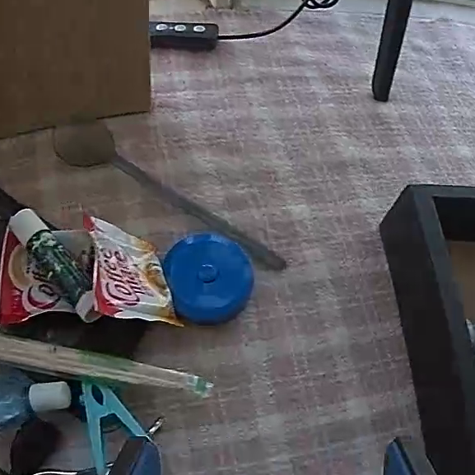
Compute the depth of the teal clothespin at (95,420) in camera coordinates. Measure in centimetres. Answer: That's 20.9 cm.
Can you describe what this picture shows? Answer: Assorted small items, including snack-style packets, a long spoon and a round blue object, lie on a checked cloth between a cardboard box and a black-framed container.
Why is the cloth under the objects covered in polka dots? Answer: The cloth doesn't have polka dots; it has a checked pattern.
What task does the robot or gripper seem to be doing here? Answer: Sorting or picking up clutter
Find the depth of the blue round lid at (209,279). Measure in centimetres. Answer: About 24.2 cm from the camera.
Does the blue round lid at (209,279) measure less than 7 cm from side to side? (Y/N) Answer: Y
